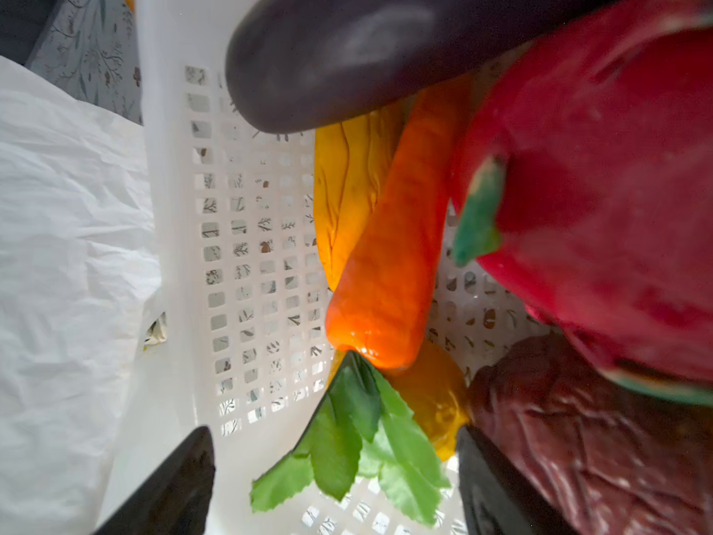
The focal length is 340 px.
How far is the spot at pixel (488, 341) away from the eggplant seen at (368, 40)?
5.6 inches
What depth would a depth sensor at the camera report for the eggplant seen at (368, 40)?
4.0 inches
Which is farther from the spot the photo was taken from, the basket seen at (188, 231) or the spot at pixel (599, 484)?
The basket seen at (188, 231)
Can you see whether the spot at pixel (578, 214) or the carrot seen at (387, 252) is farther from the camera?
The carrot seen at (387, 252)
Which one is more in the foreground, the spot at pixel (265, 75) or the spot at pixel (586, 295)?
The spot at pixel (586, 295)
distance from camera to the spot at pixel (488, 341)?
7.0 inches
